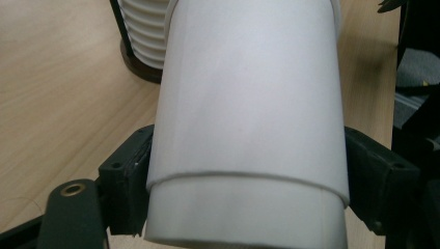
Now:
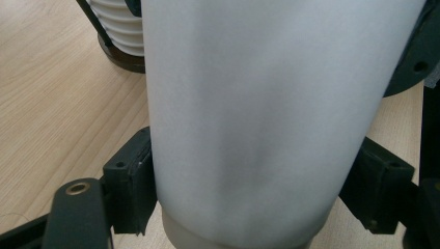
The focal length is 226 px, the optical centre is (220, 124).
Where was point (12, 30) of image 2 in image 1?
[38, 30]
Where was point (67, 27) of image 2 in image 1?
[90, 34]
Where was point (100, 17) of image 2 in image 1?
[129, 29]
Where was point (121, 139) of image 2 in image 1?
hidden
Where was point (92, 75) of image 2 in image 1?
[111, 79]
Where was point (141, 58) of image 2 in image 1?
[159, 71]
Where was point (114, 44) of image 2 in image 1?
[136, 55]
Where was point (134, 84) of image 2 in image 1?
[149, 92]
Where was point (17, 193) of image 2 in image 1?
[28, 179]
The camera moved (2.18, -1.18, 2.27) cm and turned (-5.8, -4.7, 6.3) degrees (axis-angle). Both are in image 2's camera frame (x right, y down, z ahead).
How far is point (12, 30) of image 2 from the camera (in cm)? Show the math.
In image 1: (38, 30)
Lens distortion: small
With the camera's turn undone = (38, 30) rotated by (5.8, 4.7, -6.3) degrees = (50, 28)
Parallax in x = 50 - 12 = 38 px
Pixels from centre = 50 - 220 = -170 px
Depth = (focal length × move right - pixels from centre × move ahead) / parallax = (226 × 2.18 - (-170) × 2.27) / 38 = (492.68 - (-385.9)) / 38 = 878.58 / 38 = 23.1 cm
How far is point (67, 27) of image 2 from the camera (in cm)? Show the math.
In image 1: (90, 34)
Lens distortion: small
With the camera's turn undone = (90, 34) rotated by (5.8, 4.7, -6.3) degrees = (99, 25)
Parallax in x = 99 - 67 = 32 px
Pixels from centre = 99 - 220 = -121 px
Depth = (focal length × move right - pixels from centre × move ahead) / parallax = (226 × 2.18 - (-121) × 2.27) / 32 = (492.68 - (-274.67)) / 32 = 767.35 / 32 = 24.0 cm
